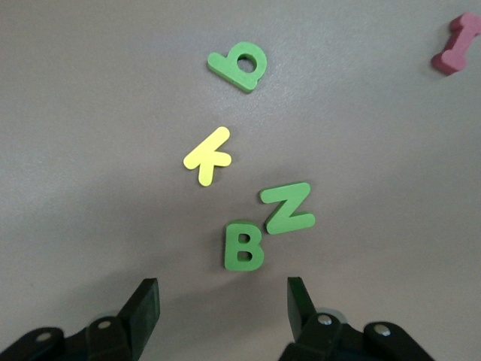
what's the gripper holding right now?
nothing, it's empty
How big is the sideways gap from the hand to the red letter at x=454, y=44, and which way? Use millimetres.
right 139 mm
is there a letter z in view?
yes, there's a z lying on the surface.
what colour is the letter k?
the k is yellow.
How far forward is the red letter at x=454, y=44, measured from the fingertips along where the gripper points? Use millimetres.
about 25 mm
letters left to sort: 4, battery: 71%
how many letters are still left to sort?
there are 4 letters left to sort.
